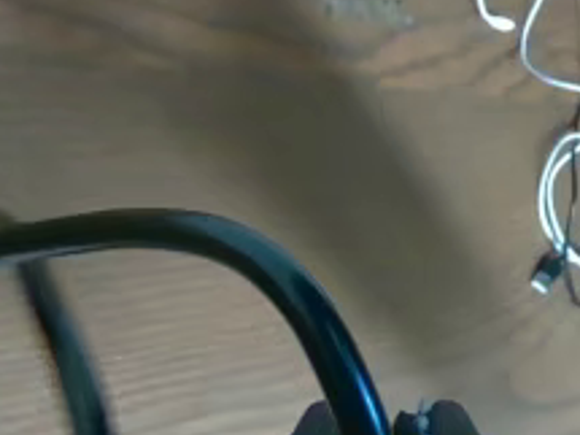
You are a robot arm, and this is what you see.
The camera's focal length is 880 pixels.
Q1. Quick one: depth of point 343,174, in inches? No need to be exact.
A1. about 19 inches

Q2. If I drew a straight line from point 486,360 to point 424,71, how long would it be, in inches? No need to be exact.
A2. about 7 inches

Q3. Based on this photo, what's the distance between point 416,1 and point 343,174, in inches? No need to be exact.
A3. about 5 inches

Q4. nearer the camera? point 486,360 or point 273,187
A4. point 273,187

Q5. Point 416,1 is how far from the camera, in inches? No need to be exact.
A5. about 21 inches

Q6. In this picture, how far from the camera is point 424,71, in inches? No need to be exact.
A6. about 21 inches

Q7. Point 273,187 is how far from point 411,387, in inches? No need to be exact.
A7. about 6 inches

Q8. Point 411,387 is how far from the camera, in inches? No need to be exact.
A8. about 20 inches

